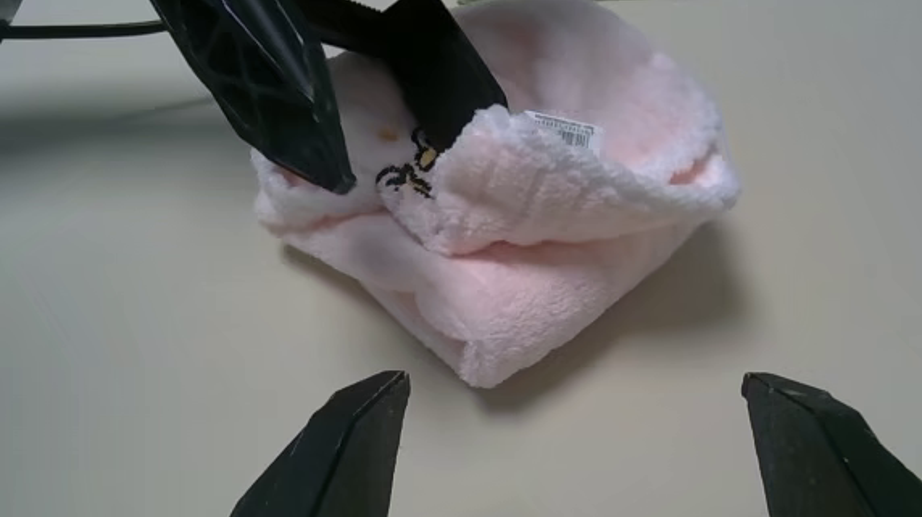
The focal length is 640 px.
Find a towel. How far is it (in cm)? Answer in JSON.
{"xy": [495, 244], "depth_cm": 20.2}
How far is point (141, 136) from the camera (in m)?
0.304
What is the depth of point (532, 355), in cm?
20.0
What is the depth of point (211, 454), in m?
0.193
